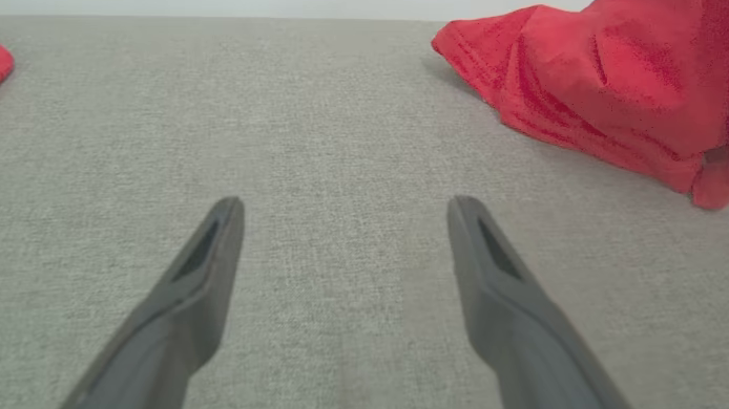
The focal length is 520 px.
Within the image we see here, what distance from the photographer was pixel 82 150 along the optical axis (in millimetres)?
251

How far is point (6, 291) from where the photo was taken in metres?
0.188

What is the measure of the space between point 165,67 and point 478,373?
0.873 ft

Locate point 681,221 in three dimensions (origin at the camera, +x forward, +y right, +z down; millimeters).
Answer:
(264, 161, 9)

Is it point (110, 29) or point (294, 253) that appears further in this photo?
point (110, 29)

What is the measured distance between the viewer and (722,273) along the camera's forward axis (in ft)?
0.796

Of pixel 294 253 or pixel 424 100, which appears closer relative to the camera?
pixel 294 253

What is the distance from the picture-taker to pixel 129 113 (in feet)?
0.916

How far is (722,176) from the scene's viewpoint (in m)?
0.261

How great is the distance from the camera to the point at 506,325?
0.081 meters

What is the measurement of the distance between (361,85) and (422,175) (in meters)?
0.096

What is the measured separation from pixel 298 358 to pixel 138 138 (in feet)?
0.499

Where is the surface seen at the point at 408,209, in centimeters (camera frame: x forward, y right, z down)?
(24.5, 2.1, 0.2)

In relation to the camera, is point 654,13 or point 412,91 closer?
point 654,13

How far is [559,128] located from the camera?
0.294 m

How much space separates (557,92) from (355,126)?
111 mm

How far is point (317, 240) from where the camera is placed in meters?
0.223
